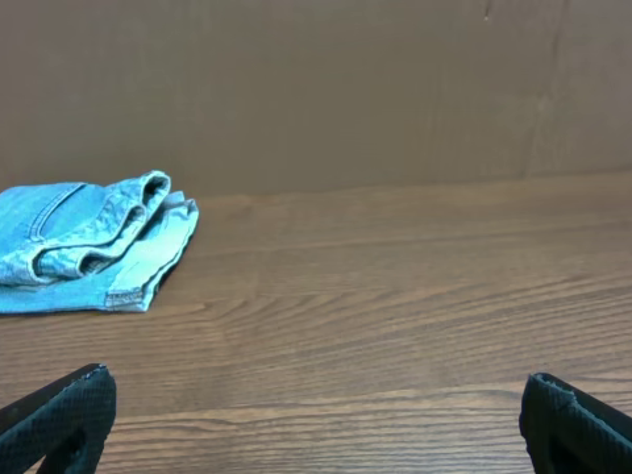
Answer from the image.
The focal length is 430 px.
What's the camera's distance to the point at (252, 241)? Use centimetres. 50.0 centimetres
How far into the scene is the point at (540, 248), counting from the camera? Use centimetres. 46.2 centimetres
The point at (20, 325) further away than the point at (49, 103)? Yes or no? no
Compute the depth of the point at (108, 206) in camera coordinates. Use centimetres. 47.7 centimetres
